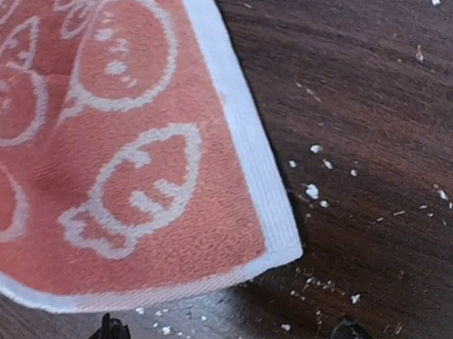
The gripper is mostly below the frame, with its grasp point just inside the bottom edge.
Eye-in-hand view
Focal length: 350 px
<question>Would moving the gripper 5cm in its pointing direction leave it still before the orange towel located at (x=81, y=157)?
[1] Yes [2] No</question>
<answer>1</answer>
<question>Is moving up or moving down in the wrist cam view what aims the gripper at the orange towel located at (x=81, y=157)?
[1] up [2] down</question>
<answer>1</answer>
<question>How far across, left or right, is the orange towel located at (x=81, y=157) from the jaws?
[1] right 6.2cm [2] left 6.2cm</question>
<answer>2</answer>
